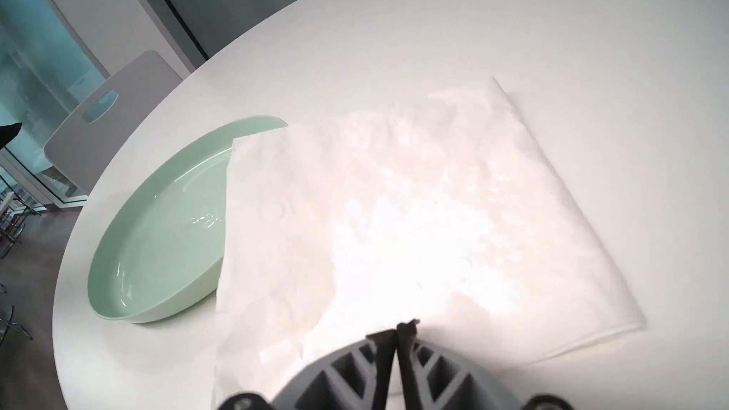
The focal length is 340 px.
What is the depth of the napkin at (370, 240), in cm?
16.9
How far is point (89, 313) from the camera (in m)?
0.237
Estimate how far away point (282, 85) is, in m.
0.371
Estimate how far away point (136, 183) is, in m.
0.360
